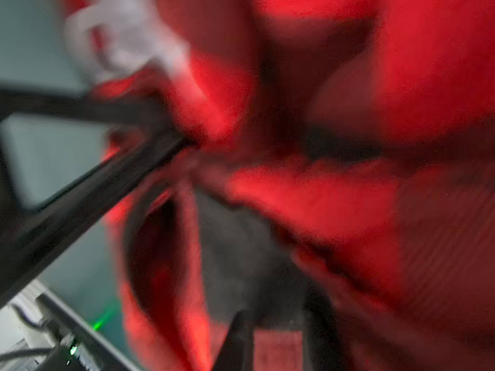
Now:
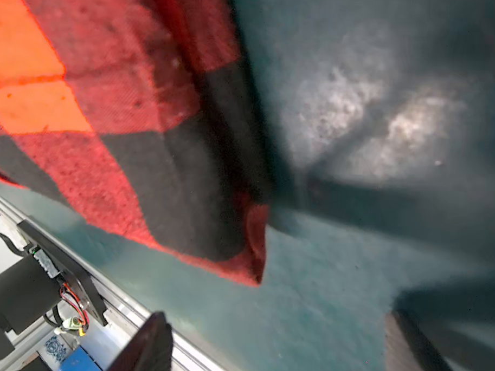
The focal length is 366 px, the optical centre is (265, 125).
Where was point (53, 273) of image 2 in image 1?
out of view
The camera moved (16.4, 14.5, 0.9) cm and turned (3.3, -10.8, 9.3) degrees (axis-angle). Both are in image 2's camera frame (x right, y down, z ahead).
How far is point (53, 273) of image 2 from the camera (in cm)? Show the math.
Same point in image 1: out of view, so can't triangulate
Depth: about 39.2 cm
